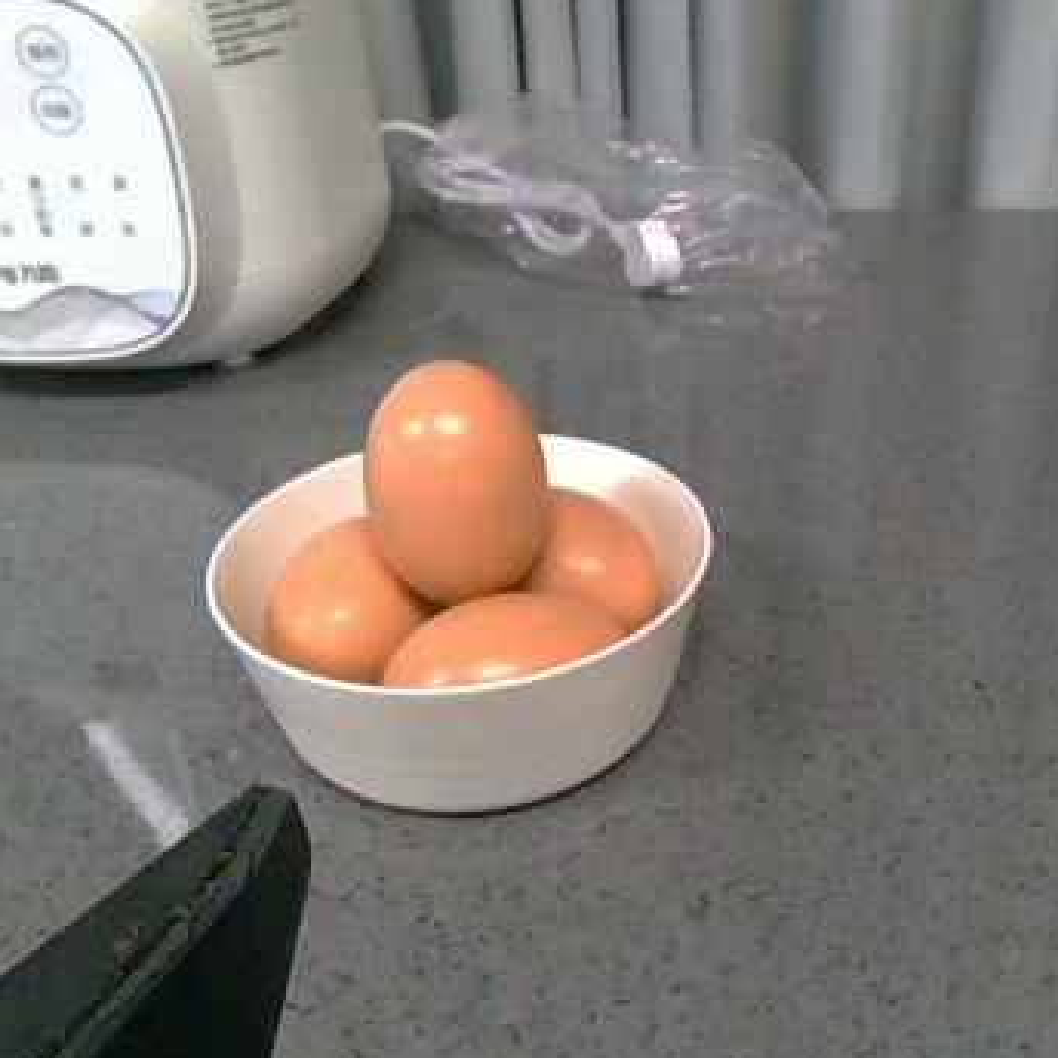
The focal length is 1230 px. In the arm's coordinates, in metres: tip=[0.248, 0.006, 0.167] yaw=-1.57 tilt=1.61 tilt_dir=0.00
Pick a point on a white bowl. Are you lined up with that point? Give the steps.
White bowl: at (462, 733)
Spot straight below the gripper: below the picture
Gap right in the picture ≈ -0.056 m
Gap up in the picture ≈ 0.127 m
Picture right, in the arm's axes = (cos(yaw), sin(yaw)) = (cos(-1.57), sin(-1.57)) = (0.001, -1.000)
Picture up, in the arm's axes = (-sin(yaw), cos(yaw)) = (1.000, 0.001)
Move = gap right × picture right + gap up × picture up = -0.056 × (0.001, -1.000) + 0.127 × (1.000, 0.001) = (0.127, 0.056) m
Goal = tip + move = (0.248, 0.006) + (0.127, 0.056) = (0.375, 0.062) m
Distance to move = √(0.127² + 0.056²) = 0.139 m
Lined up (within 0.02 m)? 0.139 ≥ 0.02, so no
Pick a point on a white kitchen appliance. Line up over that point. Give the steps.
White kitchen appliance: at (47, 84)
Spot straight below the gripper: below the picture
Gap right in the picture ≈ -0.223 m
Gap up in the picture ≈ 0.358 m
Picture right, in the arm's axes = (cos(yaw), sin(yaw)) = (cos(-1.57), sin(-1.57)) = (0.001, -1.000)
Picture up, in the arm's axes = (-sin(yaw), cos(yaw)) = (1.000, 0.001)
Move = gap right × picture right + gap up × picture up = -0.223 × (0.001, -1.000) + 0.358 × (1.000, 0.001) = (0.358, 0.223) m
Goal = tip + move = (0.248, 0.006) + (0.358, 0.223) = (0.606, 0.229) m
Distance to move = √(0.358² + 0.223²) = 0.422 m
Lined up already (within 0.02 m)? 0.422 ≥ 0.02, so no
